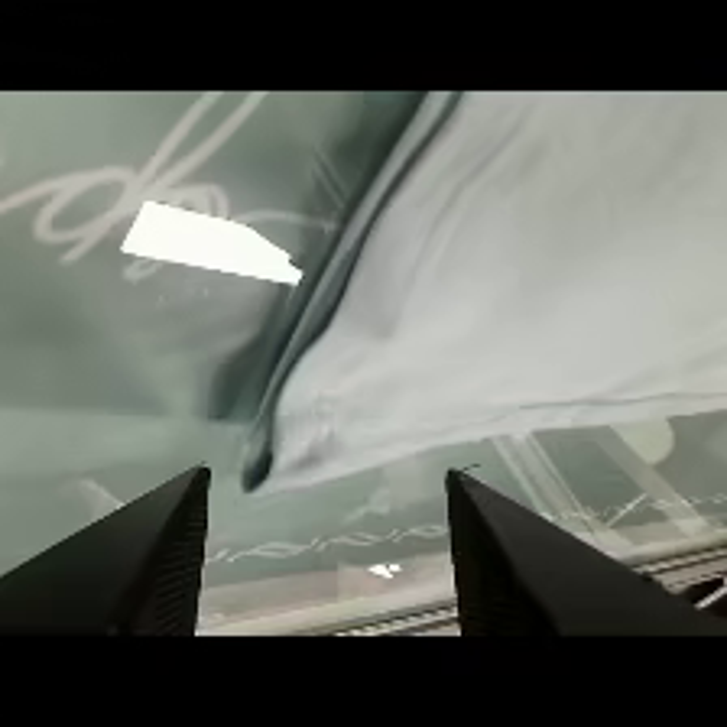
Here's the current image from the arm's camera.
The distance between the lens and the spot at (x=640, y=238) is 208 millimetres.
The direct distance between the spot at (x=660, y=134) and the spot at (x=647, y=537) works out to 327 millimetres.
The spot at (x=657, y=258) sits 219 millimetres from the camera.
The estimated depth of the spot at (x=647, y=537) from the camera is 451 millimetres.
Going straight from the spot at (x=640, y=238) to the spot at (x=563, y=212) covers 35 millimetres.
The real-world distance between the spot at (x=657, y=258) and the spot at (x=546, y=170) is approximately 65 millimetres.
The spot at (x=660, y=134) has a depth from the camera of 179 millimetres.
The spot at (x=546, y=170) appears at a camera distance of 173 millimetres.
